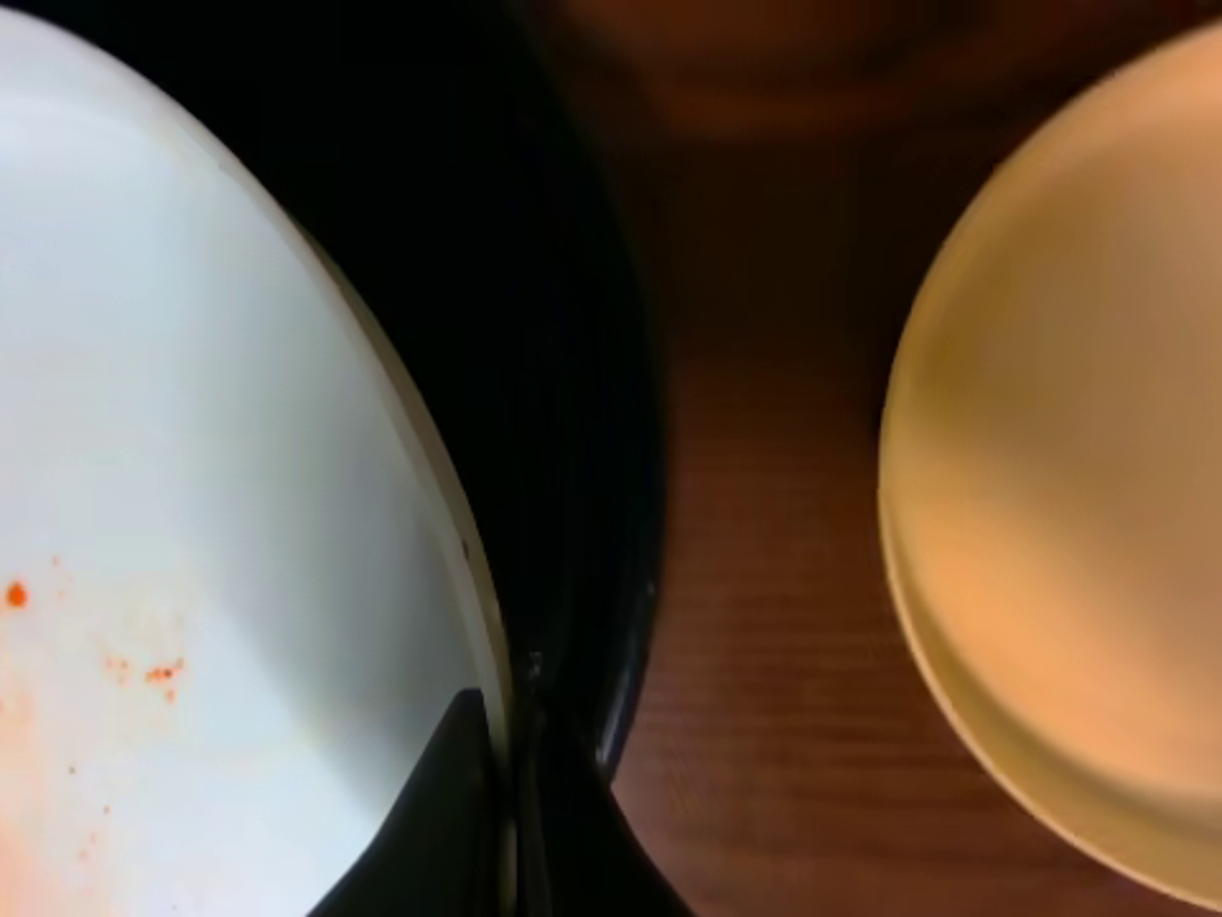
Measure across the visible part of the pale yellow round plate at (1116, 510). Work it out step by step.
Physical span ~ 16.1 cm
Opposite edges: (1098, 85), (1098, 859)
Span in pixels = 859 - 85 = 774 px
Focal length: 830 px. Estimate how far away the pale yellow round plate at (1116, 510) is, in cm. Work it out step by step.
Depth = focal length * physical span / span in pixels = 830 * 16.1 / 774 = 17.3 cm
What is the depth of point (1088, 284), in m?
0.17
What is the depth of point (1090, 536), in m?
0.18
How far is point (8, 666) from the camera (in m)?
0.15
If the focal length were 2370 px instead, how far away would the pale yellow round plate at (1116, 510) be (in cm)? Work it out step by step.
Depth = focal length * physical span / span in pixels = 2370 * 16.1 / 774 = 49.3 cm
